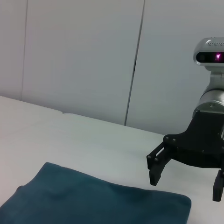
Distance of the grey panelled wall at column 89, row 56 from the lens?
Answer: Roughly 883 millimeters.
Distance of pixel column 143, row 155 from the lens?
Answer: Roughly 668 millimeters.
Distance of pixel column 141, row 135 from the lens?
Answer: Roughly 802 millimeters.
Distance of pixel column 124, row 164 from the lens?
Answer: Roughly 601 millimeters.
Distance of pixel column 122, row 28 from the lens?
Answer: Roughly 832 millimeters.
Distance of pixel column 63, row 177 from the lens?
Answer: Roughly 407 millimeters.
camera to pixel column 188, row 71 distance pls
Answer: Roughly 802 millimeters.
